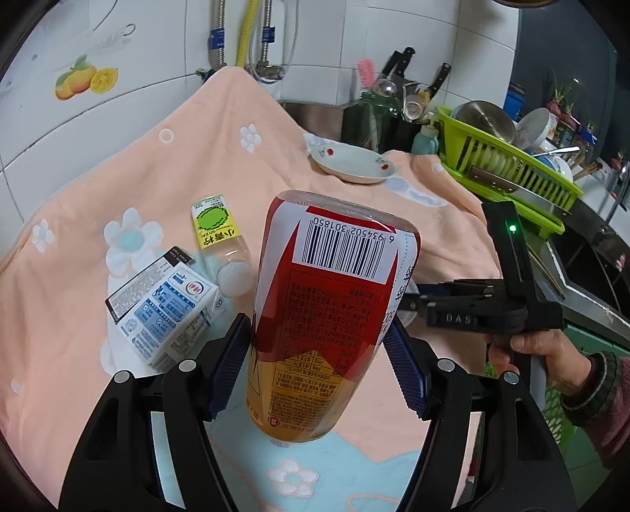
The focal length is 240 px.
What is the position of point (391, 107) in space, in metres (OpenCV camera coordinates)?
(0.193, -0.380, 0.524)

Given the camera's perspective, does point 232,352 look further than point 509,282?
No

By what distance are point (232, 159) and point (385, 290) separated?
0.353 meters

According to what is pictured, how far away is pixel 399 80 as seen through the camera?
22.45 inches

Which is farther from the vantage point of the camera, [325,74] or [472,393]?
[325,74]

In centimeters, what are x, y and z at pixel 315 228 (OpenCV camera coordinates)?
(0.0, -0.9, 8.1)

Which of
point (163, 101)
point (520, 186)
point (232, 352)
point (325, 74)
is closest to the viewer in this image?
point (232, 352)

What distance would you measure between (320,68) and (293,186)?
36.1 centimetres

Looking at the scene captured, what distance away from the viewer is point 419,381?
69 mm

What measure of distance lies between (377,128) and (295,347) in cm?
63.7

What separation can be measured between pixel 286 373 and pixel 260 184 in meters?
0.337

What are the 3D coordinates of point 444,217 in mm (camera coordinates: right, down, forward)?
(229, -65, 389)

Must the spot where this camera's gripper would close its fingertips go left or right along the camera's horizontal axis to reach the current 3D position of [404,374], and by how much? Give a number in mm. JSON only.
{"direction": "right", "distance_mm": 35}

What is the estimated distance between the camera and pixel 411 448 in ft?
0.505

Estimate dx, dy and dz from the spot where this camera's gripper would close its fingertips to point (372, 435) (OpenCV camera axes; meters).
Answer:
(0.049, 0.123, 0.036)

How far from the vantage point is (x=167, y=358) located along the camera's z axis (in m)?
0.175

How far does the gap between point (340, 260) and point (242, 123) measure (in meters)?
0.363

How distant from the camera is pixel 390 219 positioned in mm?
89

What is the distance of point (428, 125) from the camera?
505 millimetres

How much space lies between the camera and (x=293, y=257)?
0.085 m

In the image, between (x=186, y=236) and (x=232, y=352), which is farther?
(x=186, y=236)

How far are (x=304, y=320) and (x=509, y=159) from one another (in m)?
0.542

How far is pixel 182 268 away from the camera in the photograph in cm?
23.3

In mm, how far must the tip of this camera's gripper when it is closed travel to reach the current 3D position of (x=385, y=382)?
132

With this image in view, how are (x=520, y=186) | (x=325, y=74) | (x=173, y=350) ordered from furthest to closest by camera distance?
(x=325, y=74) → (x=520, y=186) → (x=173, y=350)

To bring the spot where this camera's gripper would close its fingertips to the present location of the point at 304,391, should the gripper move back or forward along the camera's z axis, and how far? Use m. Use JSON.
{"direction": "back", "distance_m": 0.031}

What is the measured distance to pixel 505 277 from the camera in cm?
14.4
